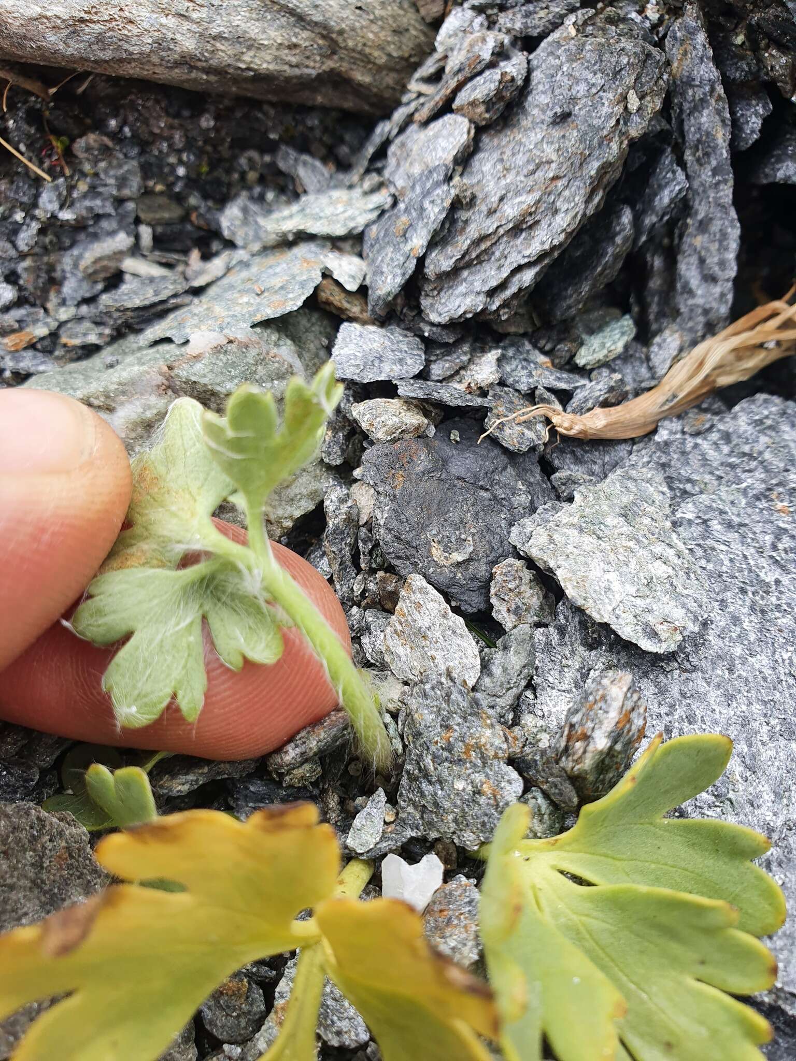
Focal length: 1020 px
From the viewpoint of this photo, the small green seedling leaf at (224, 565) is 0.076m away.
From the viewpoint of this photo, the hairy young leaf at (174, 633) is 0.074m away.
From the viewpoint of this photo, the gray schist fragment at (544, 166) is 0.093m away.
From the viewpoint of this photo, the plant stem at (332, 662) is 0.074m away.
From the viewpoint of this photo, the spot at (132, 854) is 0.058m away.
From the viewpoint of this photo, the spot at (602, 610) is 0.083m away.
